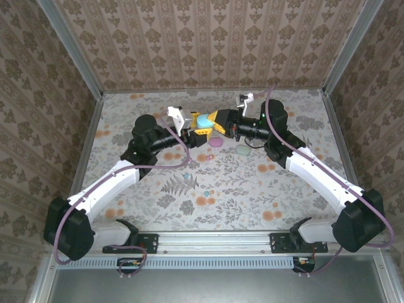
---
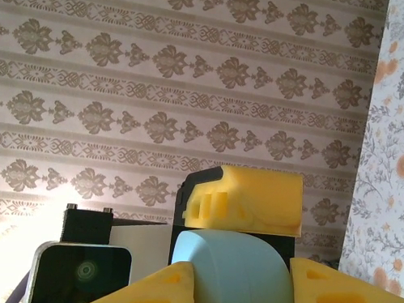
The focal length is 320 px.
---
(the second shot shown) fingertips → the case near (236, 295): 1.8 centimeters
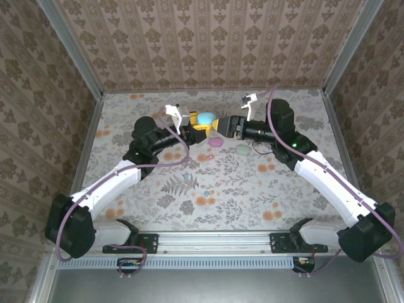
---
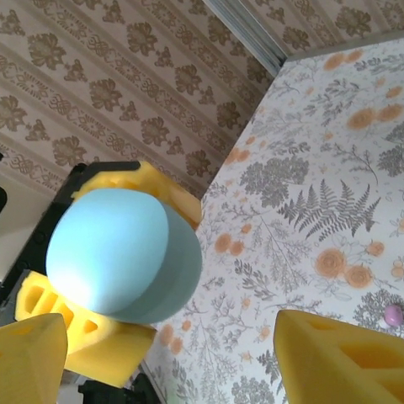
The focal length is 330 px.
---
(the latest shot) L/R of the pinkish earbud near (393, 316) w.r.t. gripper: right
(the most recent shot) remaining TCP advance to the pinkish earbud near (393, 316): 18.5 centimeters
